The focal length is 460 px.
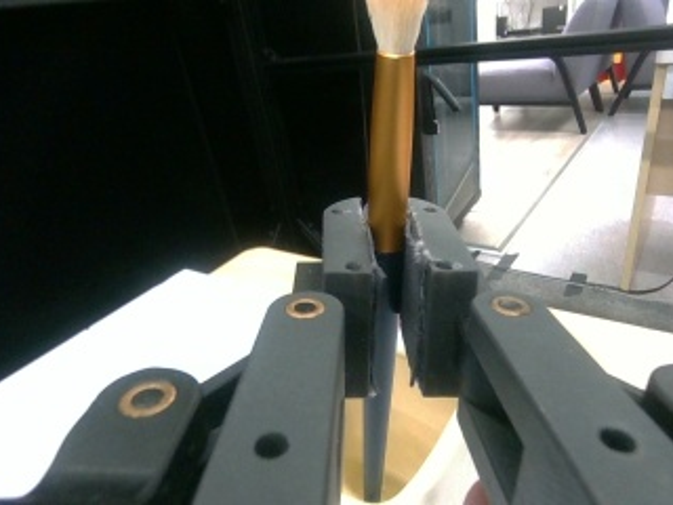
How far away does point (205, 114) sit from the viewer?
1267 millimetres

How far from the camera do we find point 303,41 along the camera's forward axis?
4.123ft

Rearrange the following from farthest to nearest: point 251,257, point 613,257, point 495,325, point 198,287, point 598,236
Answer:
1. point 598,236
2. point 613,257
3. point 251,257
4. point 198,287
5. point 495,325

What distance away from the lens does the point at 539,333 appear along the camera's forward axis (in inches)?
2.70

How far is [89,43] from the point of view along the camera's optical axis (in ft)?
3.329

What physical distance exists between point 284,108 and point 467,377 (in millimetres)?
1327

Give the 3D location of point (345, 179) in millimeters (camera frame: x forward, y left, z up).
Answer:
(1404, -30, 223)

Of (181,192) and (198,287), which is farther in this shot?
(181,192)

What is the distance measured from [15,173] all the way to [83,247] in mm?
206

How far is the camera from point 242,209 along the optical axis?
1399mm

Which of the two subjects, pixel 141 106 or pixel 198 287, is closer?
pixel 198 287

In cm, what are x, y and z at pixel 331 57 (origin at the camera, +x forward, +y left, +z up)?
(116.1, 1.3, 49.5)

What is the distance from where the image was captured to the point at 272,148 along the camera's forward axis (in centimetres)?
129.3

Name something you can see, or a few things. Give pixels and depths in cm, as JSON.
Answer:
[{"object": "brush", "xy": [390, 137], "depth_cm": 9.9}]

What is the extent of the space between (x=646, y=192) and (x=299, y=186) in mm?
1016

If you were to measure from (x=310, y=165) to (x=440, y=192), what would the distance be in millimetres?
566

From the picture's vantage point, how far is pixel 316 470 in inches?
1.86

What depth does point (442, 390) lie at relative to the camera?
0.289ft
